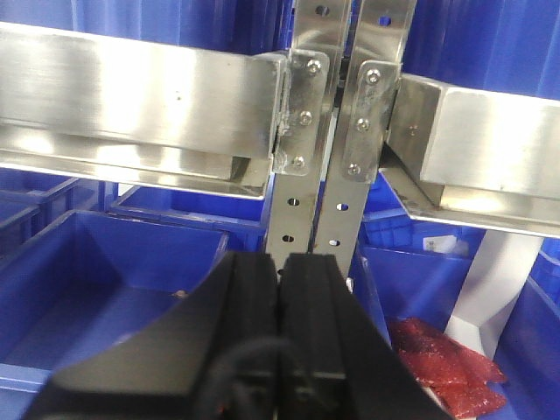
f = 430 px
Query: Determine the distance from point 499,373 to the paired uprights @ 338,139. Tell me briefly.
Result: About 0.690 meters apart.
Query: delta depth point 533,309 vs the paired uprights @ 338,139? Tell me briefly.
Result: Around 0.423 meters deeper.
Query: Quick one: point 403,120 nearer the lens than point 308,268? Yes or no?
Result: No
Query: Farther one, point 439,311 or point 19,361? Answer in a sentence.
Result: That would be point 439,311.
Query: What's the range from the camera to point 499,373? Tell me briefly.
Result: 0.861 meters, roughly.
